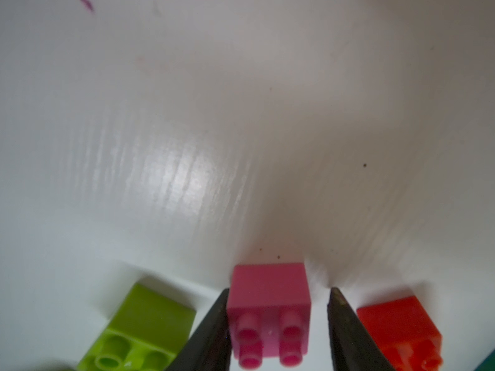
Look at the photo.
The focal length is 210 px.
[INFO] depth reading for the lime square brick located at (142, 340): 8.4 cm
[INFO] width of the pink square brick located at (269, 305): 3.0 cm
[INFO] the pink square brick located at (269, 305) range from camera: 7.5 cm
